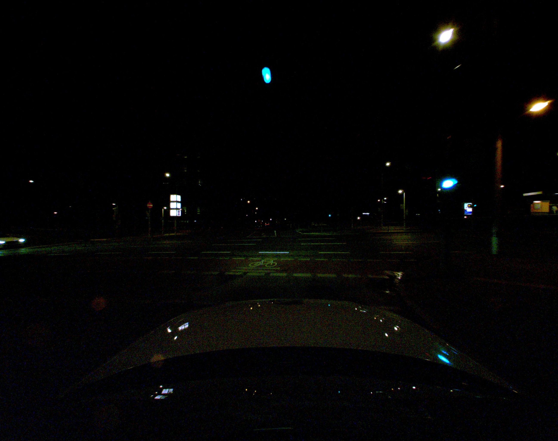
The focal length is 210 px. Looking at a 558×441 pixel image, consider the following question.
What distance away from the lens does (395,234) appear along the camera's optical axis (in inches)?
711

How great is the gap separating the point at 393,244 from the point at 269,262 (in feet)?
29.5

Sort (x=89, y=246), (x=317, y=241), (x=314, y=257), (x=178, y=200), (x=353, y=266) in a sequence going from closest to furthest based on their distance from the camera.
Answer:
(x=353, y=266) < (x=314, y=257) < (x=317, y=241) < (x=89, y=246) < (x=178, y=200)

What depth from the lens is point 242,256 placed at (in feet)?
31.1

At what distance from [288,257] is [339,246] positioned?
183 inches

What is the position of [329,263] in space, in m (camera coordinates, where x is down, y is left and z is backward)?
(1.58, -1.71, -7.67)

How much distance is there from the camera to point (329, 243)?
13.9 metres

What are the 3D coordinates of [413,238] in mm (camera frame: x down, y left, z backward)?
(1398, -9501, -15205)

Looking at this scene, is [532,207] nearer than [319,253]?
No

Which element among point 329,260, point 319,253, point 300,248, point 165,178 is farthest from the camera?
point 165,178

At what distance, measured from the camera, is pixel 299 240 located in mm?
15683

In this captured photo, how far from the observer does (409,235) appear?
55.9 ft

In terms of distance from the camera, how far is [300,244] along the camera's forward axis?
1334 cm

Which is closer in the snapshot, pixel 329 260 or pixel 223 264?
pixel 223 264

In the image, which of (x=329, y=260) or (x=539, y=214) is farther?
(x=539, y=214)

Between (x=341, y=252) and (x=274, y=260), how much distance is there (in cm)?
382

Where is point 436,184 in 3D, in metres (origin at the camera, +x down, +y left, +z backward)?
(-0.96, -4.26, -5.81)

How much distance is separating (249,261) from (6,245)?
23774 millimetres

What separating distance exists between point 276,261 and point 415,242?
10.2 metres

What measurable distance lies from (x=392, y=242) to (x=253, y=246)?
903 centimetres

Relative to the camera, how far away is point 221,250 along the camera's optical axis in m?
11.2

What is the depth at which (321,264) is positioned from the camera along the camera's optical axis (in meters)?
7.53

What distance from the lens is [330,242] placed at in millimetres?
14059
